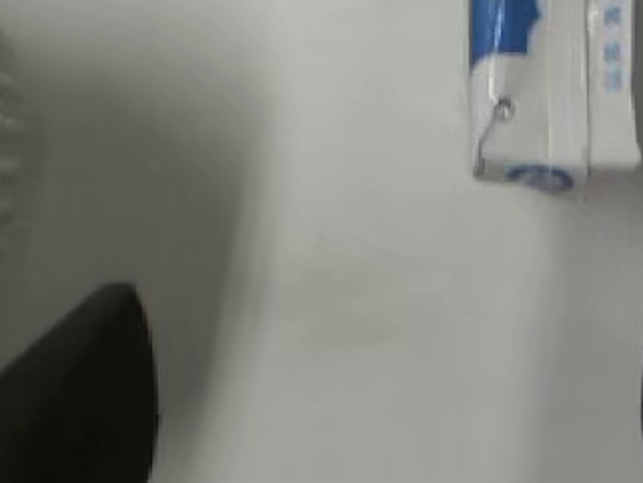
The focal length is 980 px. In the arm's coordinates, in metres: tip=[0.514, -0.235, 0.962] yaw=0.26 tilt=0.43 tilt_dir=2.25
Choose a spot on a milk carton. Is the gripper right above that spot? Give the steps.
Milk carton: pixel (553, 19)
Where the gripper would land: (494, 221)
Gap right in the image ~ 0.018 m
Gap up in the image ~ 0.047 m
Image right, in the arm's axes = (cos(yaw), sin(yaw)) = (cos(0.26), sin(0.26)) = (0.966, 0.257)
Image up, in the arm's axes = (-sin(yaw), cos(yaw)) = (-0.257, 0.966)
Move = gap right * image right + gap up * image up = 0.018 * (0.966, 0.257) + 0.047 * (-0.257, 0.966) = (0.005, 0.050) m
New position = tip + move = (0.514, -0.235) + (0.005, 0.050) = (0.519, -0.185) m
Distance to move = sqrt(0.005**2 + 0.050**2) = 0.050 m
Lined up (within 0.02 m)? 0.050 >= 0.02, so no
